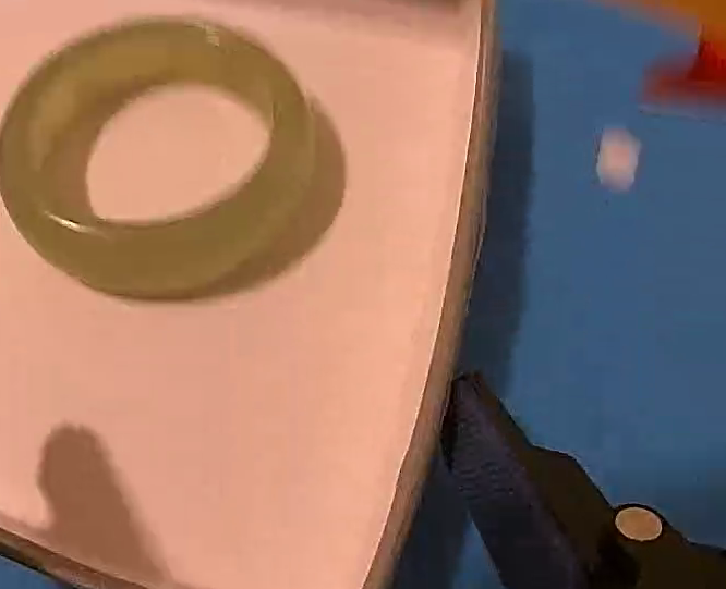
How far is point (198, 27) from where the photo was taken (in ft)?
0.561

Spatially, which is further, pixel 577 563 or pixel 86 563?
pixel 86 563

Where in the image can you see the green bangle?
(170, 158)

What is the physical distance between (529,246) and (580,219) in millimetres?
19

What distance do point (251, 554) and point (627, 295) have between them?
0.111 meters

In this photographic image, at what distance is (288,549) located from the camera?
129mm

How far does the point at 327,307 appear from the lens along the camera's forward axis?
0.509 ft

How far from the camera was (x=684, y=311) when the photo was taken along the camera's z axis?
0.551 ft

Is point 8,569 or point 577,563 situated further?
point 8,569

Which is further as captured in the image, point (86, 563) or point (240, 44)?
point (240, 44)

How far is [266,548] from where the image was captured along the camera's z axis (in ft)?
0.421

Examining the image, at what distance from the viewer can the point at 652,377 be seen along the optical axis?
0.158 metres

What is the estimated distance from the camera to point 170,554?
0.125m

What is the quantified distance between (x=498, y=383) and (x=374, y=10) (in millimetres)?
119

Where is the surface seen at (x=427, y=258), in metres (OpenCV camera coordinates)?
(0.016, -0.008, 0.161)

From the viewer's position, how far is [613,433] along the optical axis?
0.151 metres

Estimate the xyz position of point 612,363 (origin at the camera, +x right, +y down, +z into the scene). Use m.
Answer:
(0.062, 0.018, 0.159)

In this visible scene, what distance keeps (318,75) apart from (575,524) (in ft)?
0.486
